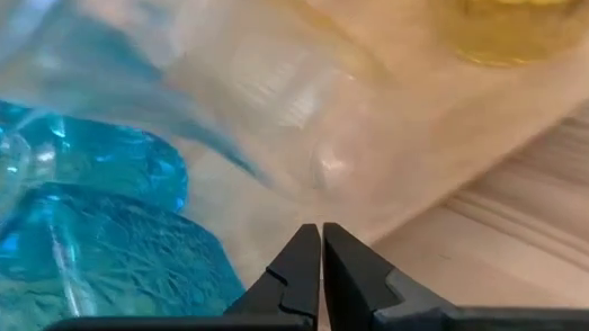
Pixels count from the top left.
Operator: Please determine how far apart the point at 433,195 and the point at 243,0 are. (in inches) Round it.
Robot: 5
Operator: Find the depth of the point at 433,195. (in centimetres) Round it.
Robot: 15
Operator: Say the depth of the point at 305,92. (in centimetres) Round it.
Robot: 17
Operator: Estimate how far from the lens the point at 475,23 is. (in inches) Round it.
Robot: 5
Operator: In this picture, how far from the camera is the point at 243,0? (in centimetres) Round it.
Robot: 18
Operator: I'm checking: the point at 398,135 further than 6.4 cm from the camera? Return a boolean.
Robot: true
